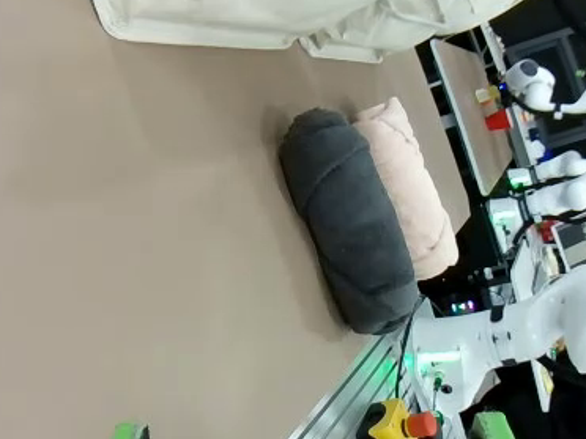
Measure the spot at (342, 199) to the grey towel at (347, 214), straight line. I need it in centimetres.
Approximately 1.4 centimetres
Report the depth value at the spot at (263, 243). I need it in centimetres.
Approximately 45.5 centimetres
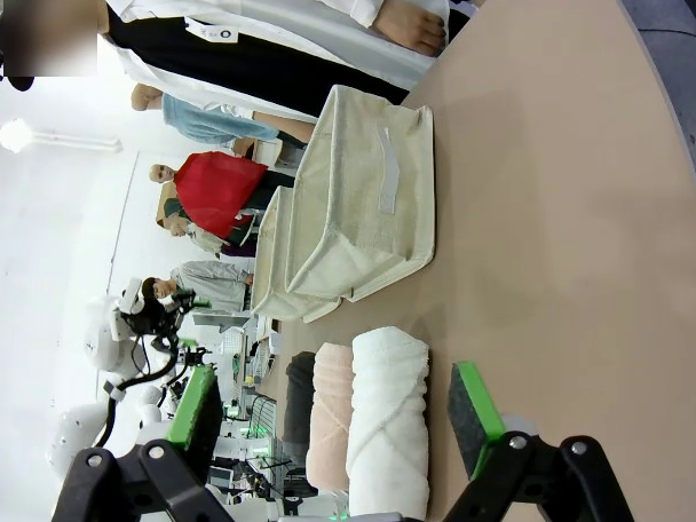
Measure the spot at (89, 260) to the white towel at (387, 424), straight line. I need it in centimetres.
Approximately 469.9 centimetres
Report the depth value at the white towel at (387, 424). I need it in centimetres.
Approximately 39.0 centimetres
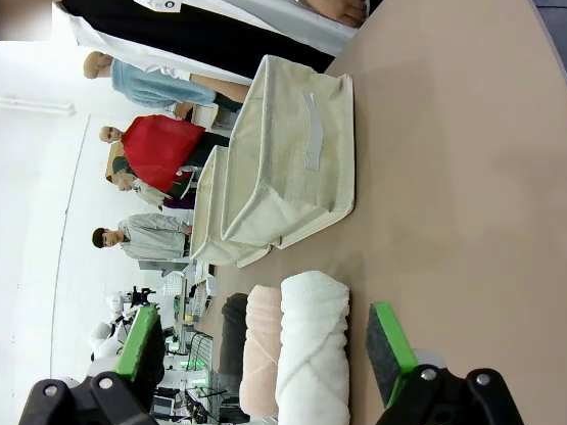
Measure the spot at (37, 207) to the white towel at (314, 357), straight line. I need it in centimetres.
Approximately 474.8 centimetres
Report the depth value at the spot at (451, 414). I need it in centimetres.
Approximately 9.0 centimetres
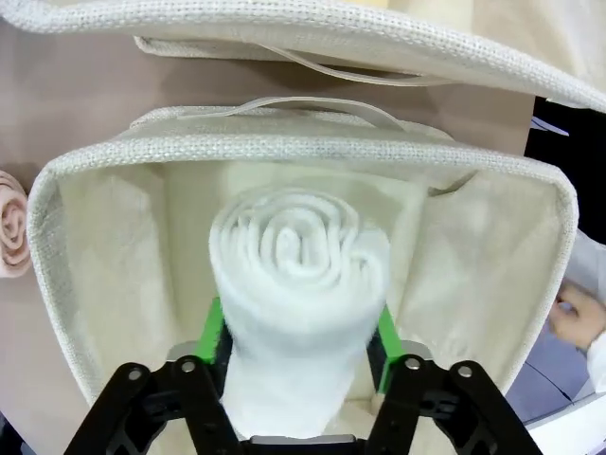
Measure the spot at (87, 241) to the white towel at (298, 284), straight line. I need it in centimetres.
Approximately 9.5 centimetres
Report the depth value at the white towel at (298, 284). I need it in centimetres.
Approximately 10.4 centimetres
